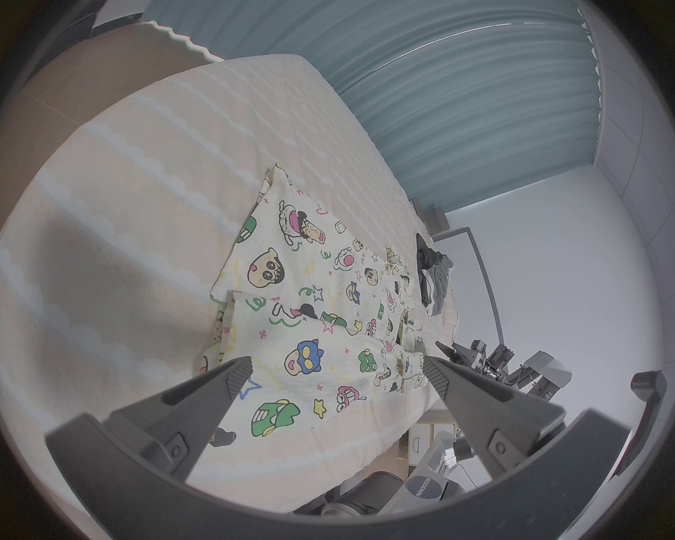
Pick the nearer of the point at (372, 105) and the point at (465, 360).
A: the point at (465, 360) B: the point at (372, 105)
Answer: A
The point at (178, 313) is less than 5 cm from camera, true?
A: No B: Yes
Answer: A
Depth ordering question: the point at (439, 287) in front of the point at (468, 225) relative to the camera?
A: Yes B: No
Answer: A
